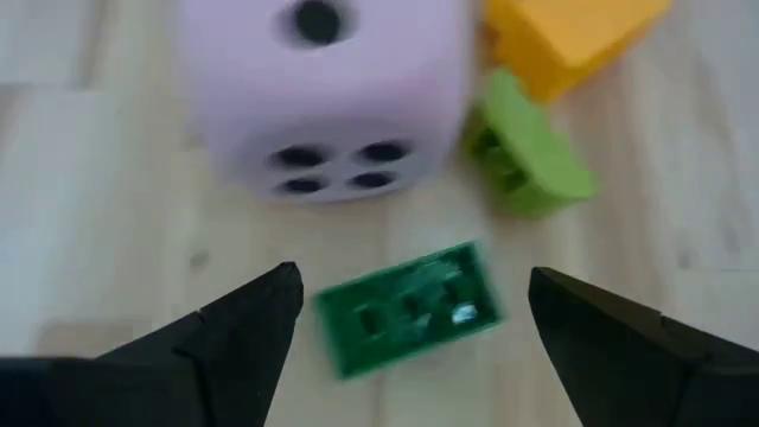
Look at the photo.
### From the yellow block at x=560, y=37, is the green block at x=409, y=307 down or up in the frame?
down

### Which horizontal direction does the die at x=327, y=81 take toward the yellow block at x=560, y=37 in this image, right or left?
right

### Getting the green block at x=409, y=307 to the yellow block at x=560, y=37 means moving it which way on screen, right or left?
right

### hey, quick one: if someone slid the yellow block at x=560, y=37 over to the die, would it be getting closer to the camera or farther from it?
closer

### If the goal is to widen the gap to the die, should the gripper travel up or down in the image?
down

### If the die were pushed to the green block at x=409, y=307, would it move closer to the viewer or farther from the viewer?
farther

